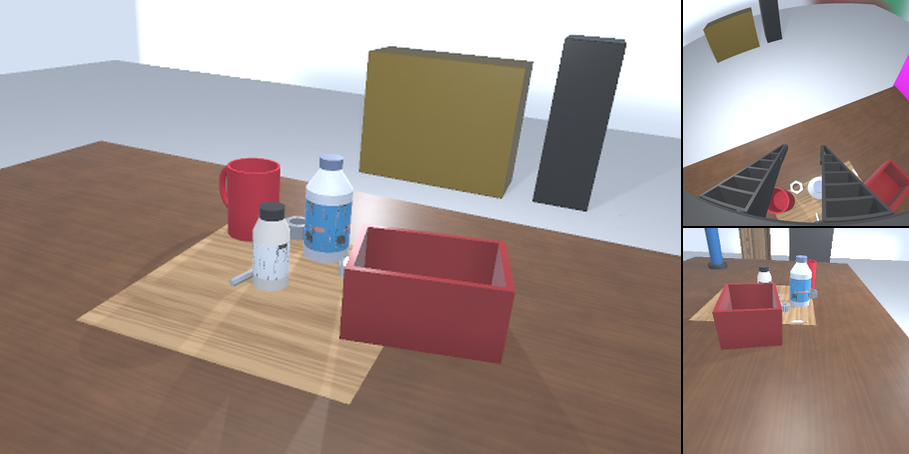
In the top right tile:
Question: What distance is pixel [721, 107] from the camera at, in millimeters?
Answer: around 1528 mm

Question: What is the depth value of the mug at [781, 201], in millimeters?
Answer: around 405 mm

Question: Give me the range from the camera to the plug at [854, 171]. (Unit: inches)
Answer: around 16.7 in

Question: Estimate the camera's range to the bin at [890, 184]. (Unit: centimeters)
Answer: around 37.4 cm

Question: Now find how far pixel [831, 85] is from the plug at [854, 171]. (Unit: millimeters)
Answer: around 1208 mm

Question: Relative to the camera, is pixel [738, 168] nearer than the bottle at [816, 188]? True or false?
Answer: false

